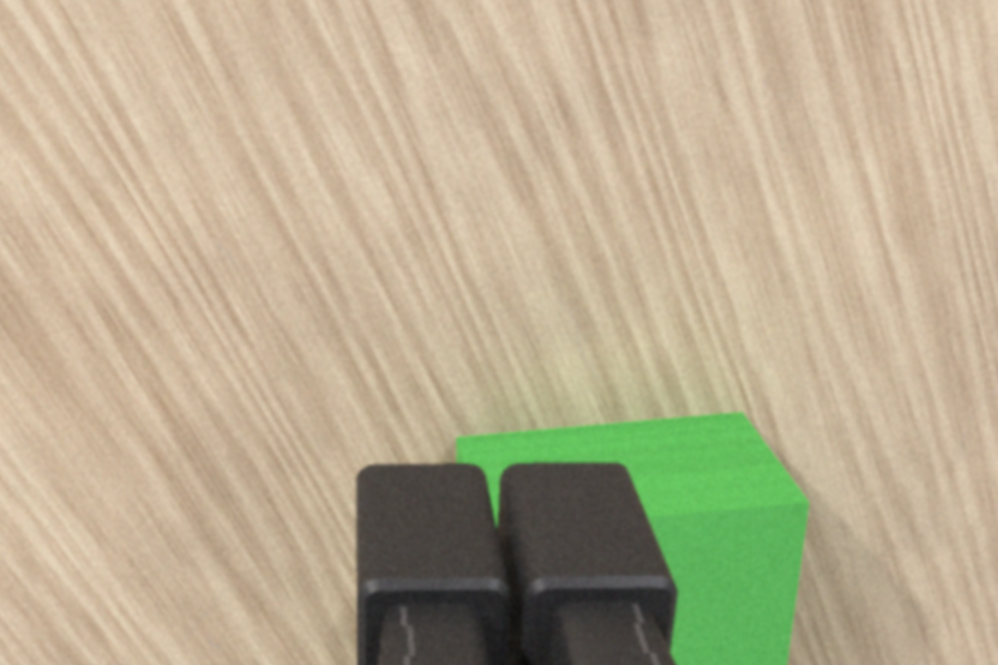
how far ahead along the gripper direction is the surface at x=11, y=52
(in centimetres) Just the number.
10.3
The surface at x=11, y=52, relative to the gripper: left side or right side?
left
